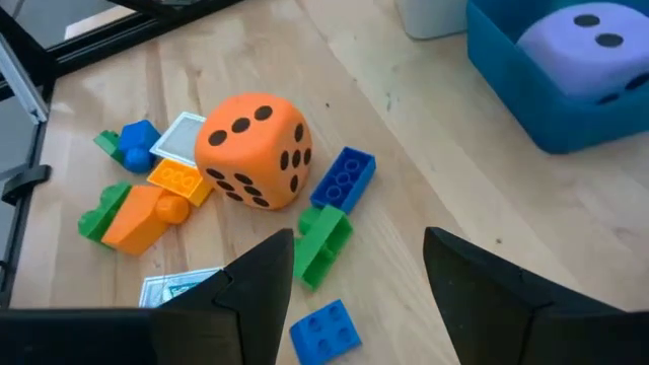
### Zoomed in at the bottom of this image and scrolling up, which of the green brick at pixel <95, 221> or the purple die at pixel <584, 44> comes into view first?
the green brick

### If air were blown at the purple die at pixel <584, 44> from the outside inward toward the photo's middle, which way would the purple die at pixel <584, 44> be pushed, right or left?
left

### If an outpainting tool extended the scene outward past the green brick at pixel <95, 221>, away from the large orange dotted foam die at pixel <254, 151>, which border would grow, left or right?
left

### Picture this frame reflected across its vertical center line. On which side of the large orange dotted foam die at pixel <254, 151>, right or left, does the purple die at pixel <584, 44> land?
left

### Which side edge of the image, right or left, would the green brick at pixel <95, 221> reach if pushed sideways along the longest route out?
right

